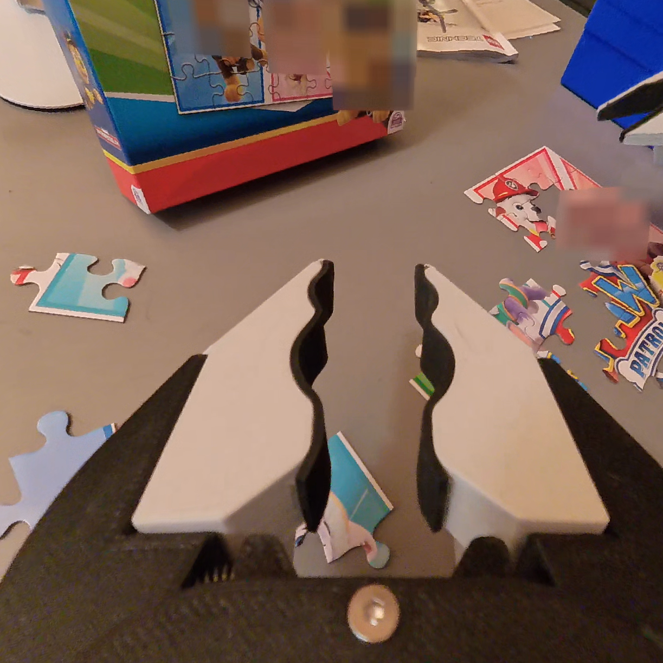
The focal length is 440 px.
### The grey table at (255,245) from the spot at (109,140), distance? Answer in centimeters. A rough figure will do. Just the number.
8

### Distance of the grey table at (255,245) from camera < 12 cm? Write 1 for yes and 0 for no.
0

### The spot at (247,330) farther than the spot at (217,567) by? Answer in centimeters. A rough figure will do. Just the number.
4

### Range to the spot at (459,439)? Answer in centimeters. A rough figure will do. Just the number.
7

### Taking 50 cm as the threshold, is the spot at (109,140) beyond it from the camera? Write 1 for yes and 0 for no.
0

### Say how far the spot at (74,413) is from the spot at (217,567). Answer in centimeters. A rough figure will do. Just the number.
15

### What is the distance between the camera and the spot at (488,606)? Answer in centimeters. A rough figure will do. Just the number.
5

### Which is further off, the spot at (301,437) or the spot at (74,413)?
spot at (74,413)

